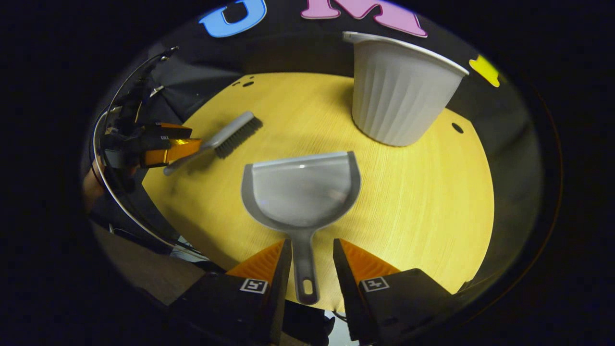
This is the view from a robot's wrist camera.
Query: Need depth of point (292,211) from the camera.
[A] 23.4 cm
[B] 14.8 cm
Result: [A] 23.4 cm
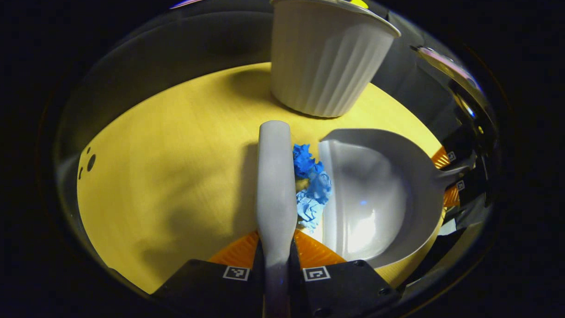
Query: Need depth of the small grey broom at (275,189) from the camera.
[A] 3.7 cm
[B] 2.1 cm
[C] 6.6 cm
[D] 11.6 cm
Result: [D] 11.6 cm
